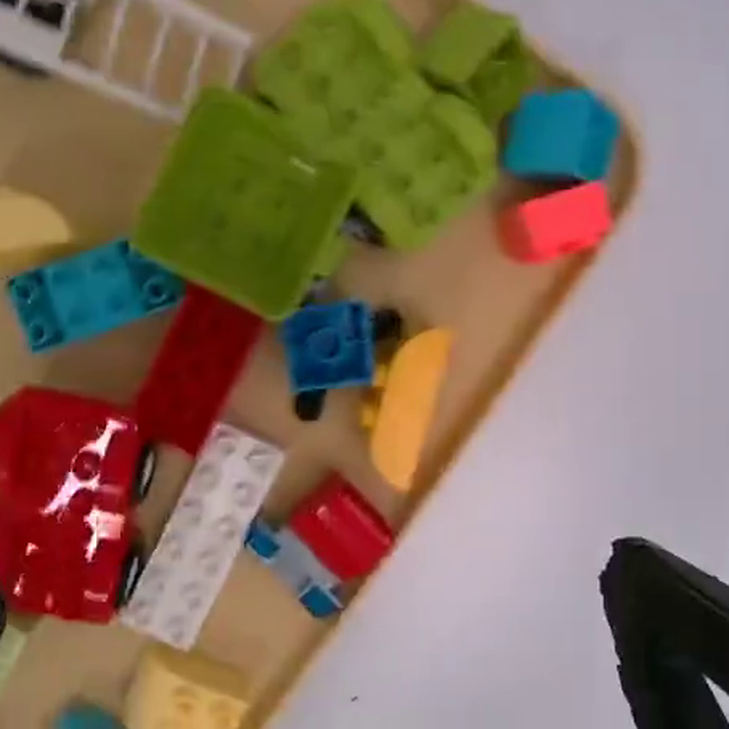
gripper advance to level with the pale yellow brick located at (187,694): 10 centimeters
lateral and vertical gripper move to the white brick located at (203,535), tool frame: 4 centimeters left, then 11 centimeters down
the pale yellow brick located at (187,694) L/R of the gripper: left
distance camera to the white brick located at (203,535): 26 centimeters
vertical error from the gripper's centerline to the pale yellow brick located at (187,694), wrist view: 17 centimeters down
